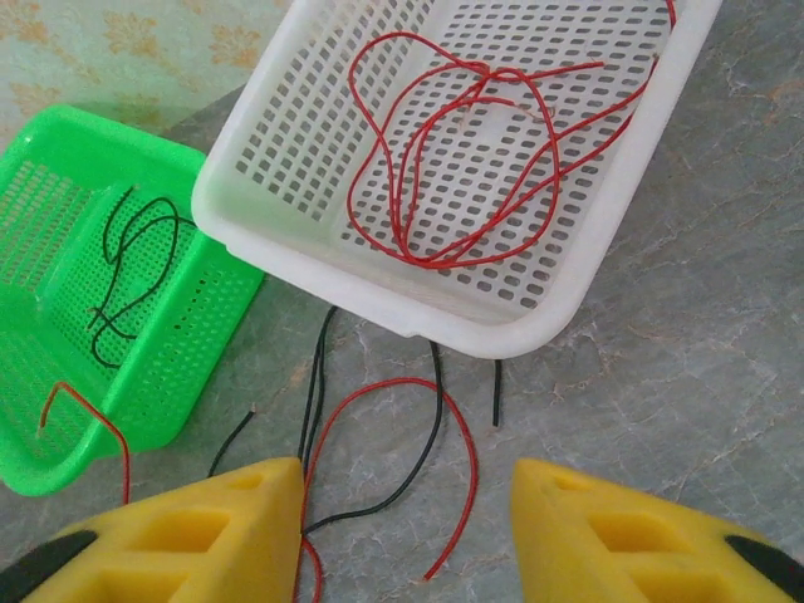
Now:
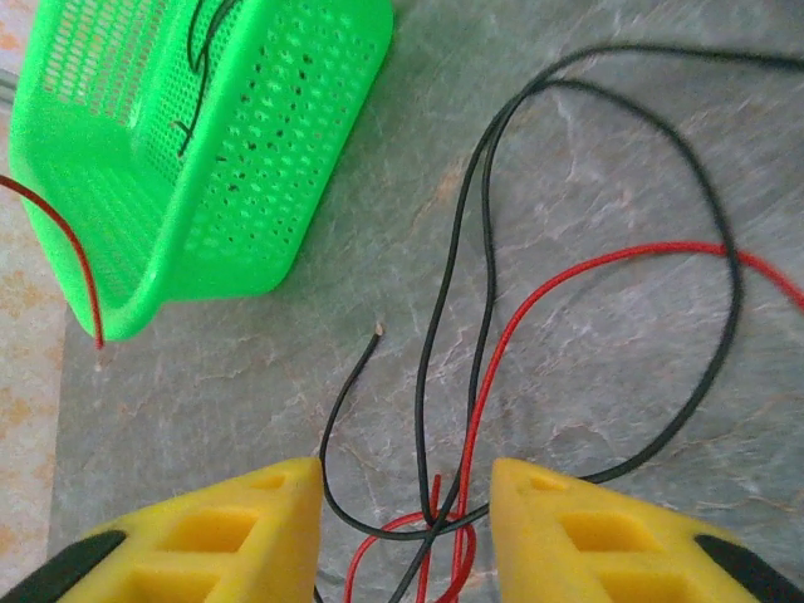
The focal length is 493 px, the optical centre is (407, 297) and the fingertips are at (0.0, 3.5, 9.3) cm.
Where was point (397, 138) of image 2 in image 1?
[265, 341]
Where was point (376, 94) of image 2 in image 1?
[252, 308]
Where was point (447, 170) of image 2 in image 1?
[296, 367]
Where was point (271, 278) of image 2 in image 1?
[167, 436]
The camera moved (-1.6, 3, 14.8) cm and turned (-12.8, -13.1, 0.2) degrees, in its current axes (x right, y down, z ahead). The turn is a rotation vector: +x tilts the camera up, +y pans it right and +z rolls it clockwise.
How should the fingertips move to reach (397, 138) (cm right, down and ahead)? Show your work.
Same point in image 1: (265, 341)
Lens distortion: small
Corrected for the turn = (265, 341) rotated by (12.8, 13.1, -0.2) degrees = (381, 231)
Shift in y = 231 − 138 = 93 px
Pixels from centre = 231 − 297 = -66 px
Depth = (focal length × move down − pixels from centre × move ahead) ÷ shift = (493 × 3 − (-66) × 14.8) ÷ 93 = (1479 − (-976.8)) ÷ 93 = 2455.8 ÷ 93 = 26.4 cm
Right of the camera = (x − centre x) × depth ÷ focal length = (397 − 407) × 26.4 ÷ 493 = -0.5 cm
Down from the camera = (y − centre y) × depth ÷ focal length = (138 − 297) × 26.4 ÷ 493 = -8.5 cm
From the fingertips = (right, down, depth) − fingertips = (-0.5, -8.5, 26.4) − (0.0, 3.5, 9.3) = (-0.5, -12.0, 17.1) cm
Between the fingers? no
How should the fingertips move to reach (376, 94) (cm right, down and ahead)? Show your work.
Same point in image 1: (252, 308)
Lens distortion: small
Corrected for the turn = (252, 308) rotated by (12.8, 13.1, -0.2) degrees = (368, 198)
Shift in y = 198 − 94 = 104 px
Pixels from centre = 198 − 297 = -99 px
Depth = (focal length × move down − pixels from centre × move ahead) ÷ shift = (493 × 3 − (-99) × 14.8) ÷ 104 = (1479 − (-1465.2)) ÷ 104 = 2944.2 ÷ 104 = 28.3 cm
Right of the camera = (x − centre x) × depth ÷ focal length = (376 − 407) × 28.3 ÷ 493 = -1.8 cm
Down from the camera = (y − centre y) × depth ÷ focal length = (94 − 297) × 28.3 ÷ 493 = -11.7 cm
From the fingertips = (right, down, depth) − fingertips = (-1.8, -11.7, 28.3) − (0.0, 3.5, 9.3) = (-1.8, -15.2, 19.0) cm
Between the fingers? no
